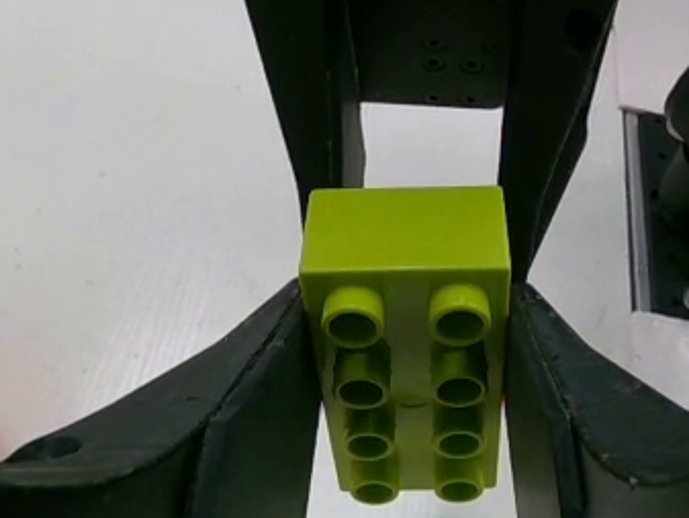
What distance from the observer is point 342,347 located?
129mm

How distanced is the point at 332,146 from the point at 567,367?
83 millimetres

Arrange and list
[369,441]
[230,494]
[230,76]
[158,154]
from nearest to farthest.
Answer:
[230,494]
[369,441]
[158,154]
[230,76]

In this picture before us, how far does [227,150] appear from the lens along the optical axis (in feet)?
1.928

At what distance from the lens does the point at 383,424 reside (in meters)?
0.141

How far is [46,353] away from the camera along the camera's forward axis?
0.486 meters

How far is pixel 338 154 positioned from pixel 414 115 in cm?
47.1

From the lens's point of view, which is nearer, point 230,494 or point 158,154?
point 230,494

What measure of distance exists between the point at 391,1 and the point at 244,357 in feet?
0.339

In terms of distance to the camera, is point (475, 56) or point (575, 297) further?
point (575, 297)

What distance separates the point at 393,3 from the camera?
0.179m

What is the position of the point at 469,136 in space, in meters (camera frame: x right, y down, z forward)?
(0.098, -0.096, 0.617)

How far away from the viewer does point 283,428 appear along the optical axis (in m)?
0.111

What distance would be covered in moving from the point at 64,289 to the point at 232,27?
0.271m

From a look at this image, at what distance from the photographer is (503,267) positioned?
0.379 ft

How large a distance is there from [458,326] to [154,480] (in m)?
0.065

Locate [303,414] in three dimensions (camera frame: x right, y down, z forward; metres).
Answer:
(-0.006, 0.024, 0.127)

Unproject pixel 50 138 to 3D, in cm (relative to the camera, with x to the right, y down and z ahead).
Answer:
(-20.4, -8.5, 58.0)

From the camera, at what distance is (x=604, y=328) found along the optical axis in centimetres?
52.8

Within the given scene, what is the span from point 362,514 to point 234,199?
23.1 centimetres

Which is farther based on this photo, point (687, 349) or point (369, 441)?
point (687, 349)

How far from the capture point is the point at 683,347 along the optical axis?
1.712ft

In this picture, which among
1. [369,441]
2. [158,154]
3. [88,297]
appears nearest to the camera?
[369,441]
